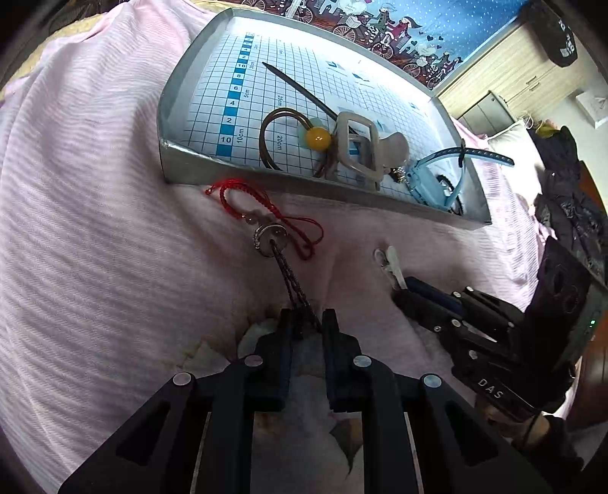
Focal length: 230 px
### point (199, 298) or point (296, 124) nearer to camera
point (199, 298)

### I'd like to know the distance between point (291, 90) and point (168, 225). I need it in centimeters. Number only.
16.0

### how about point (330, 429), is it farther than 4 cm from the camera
Yes

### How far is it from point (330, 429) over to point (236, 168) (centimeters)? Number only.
12.7

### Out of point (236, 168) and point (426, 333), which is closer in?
point (236, 168)

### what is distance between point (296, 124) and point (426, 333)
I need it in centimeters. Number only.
18.2

